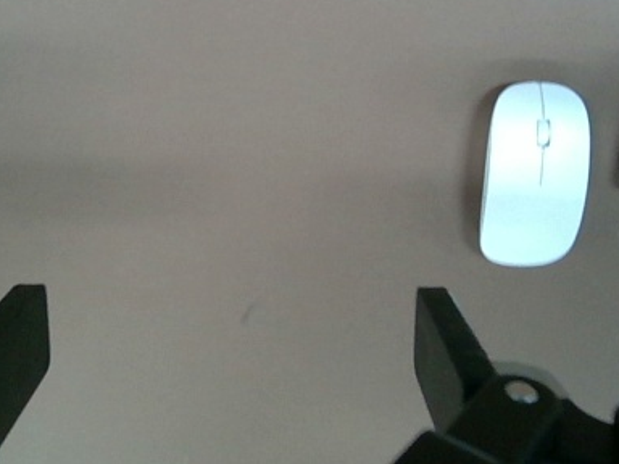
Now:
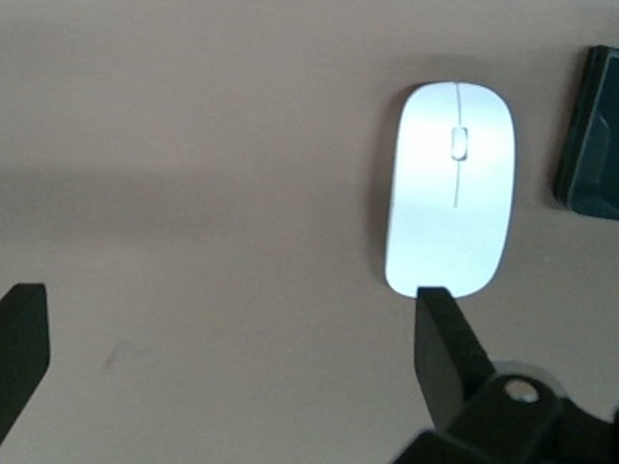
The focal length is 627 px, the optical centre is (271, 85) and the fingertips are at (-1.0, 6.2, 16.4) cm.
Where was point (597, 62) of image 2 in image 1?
out of view
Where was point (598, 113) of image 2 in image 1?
out of view
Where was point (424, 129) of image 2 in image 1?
[513, 121]
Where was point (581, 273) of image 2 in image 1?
out of view
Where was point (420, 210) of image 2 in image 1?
[510, 189]
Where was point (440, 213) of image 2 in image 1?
[527, 191]
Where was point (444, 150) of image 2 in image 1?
[530, 138]
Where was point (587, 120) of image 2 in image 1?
out of view
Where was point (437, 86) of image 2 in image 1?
[523, 85]
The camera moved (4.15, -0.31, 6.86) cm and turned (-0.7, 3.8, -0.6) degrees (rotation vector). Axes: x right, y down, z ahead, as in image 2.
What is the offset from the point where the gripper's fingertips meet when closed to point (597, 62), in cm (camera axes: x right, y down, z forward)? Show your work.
Match in image 1: out of view, so can't triangulate
Estimated depth ≈ 30.0 cm
Right of the camera = (x − centre x) × depth ÷ focal length = (597 − 271) × 30.0 ÷ 627 = 15.6 cm
Down from the camera = (y − centre y) × depth ÷ focal length = (62 − 85) × 30.0 ÷ 627 = -1.1 cm
Offset = (right, down, depth) − fingertips = (15.6, -1.1, 30.0) − (-1.0, 6.2, 16.4) = (16.6, -7.3, 13.6) cm
Between the fingers? no
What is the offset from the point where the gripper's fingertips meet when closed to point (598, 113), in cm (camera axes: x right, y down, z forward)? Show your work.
Match in image 1: out of view, so can't triangulate
Estimated depth ≈ 29.9 cm
Right of the camera ≈ 15.8 cm
Down from the camera ≈ 1.3 cm
Offset = (right, down, depth) − fingertips = (15.8, 1.3, 29.9) − (-1.0, 6.2, 16.4) = (16.8, -4.9, 13.5) cm
Between the fingers? no
